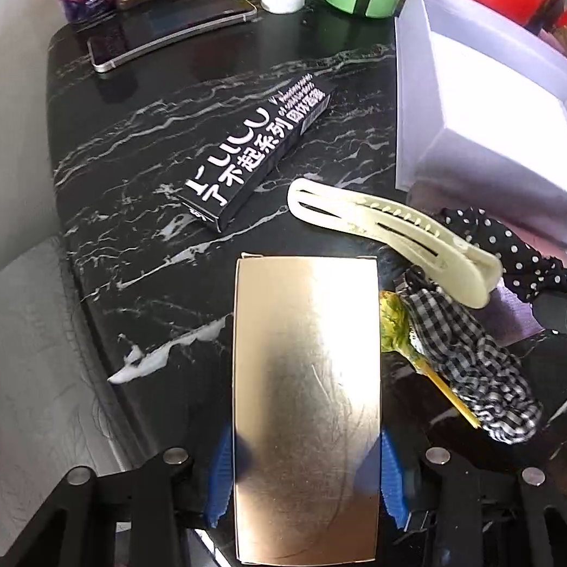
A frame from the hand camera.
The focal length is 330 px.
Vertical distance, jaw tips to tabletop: 23 millimeters.
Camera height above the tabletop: 157 millimeters.
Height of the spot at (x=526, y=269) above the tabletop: 45 millimeters.
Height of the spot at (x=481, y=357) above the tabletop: 37 millimeters.
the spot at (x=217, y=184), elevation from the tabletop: 19 millimeters.
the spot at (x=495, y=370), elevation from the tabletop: 38 millimeters.
